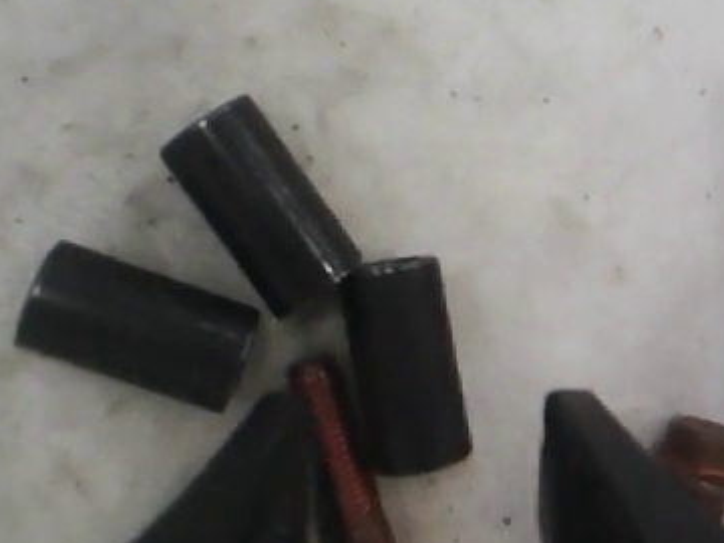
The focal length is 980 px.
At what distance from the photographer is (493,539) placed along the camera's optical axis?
18.0 centimetres

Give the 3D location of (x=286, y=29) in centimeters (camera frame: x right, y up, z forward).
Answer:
(-1.3, 4.2, 17.0)

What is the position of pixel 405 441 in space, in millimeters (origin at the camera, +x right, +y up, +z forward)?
(7, -27, 162)

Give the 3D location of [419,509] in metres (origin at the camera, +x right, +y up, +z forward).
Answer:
(0.010, -0.042, 0.178)

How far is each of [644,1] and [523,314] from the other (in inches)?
2.48

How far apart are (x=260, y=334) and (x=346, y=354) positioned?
15 mm

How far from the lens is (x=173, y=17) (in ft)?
0.548

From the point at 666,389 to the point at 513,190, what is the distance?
0.156 ft

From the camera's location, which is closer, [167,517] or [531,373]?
[167,517]

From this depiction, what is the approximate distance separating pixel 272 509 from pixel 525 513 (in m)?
0.098

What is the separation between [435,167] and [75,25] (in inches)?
2.57

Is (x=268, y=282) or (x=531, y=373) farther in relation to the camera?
(x=531, y=373)

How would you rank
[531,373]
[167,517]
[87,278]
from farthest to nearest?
[531,373], [87,278], [167,517]

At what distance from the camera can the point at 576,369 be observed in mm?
181

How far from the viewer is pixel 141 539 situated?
0.283 ft

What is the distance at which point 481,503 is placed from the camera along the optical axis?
0.180 meters

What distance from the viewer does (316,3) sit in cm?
17.0

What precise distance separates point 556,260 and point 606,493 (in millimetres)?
91

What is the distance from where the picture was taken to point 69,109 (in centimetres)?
16.6

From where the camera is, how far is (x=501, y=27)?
0.175 metres

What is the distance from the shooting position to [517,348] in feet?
0.587

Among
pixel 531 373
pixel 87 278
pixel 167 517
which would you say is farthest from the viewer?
pixel 531 373
